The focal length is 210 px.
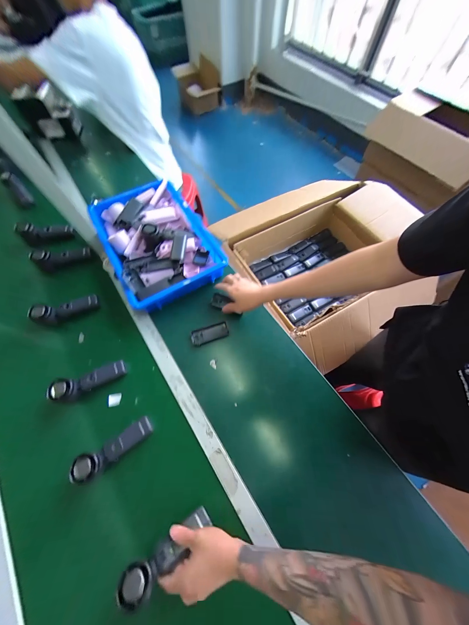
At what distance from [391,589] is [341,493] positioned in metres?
0.59

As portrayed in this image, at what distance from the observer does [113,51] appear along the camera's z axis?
0.76m

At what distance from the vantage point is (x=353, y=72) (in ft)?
5.47

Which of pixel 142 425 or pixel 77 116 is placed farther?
pixel 77 116

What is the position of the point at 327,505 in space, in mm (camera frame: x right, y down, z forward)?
(299, 624, 687)

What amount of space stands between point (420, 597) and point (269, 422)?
2.458 feet

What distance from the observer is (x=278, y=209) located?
0.94 meters

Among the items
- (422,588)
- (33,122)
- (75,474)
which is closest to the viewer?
(422,588)

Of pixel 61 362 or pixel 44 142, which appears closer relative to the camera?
pixel 61 362

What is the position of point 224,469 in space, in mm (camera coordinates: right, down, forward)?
(-22, 347, 468)

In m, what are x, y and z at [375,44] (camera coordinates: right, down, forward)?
(1.050, -2.004, 1.588)

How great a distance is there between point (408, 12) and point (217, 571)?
2.62 m

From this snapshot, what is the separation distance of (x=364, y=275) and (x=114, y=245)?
64.8cm

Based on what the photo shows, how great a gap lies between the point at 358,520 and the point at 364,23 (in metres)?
2.83

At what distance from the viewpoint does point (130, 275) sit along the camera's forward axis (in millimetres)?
570

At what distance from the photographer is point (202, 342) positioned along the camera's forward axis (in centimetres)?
58.0

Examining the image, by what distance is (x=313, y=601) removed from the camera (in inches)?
10.38

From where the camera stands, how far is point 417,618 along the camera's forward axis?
0.699 feet

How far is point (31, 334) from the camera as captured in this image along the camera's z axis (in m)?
0.78

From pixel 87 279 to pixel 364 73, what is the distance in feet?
8.21

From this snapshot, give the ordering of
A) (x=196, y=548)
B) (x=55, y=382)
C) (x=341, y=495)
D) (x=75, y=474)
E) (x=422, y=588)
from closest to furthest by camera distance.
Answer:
(x=422, y=588) < (x=196, y=548) < (x=75, y=474) < (x=55, y=382) < (x=341, y=495)

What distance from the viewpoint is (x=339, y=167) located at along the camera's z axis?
7.094 feet

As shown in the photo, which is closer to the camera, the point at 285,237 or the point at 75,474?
the point at 75,474
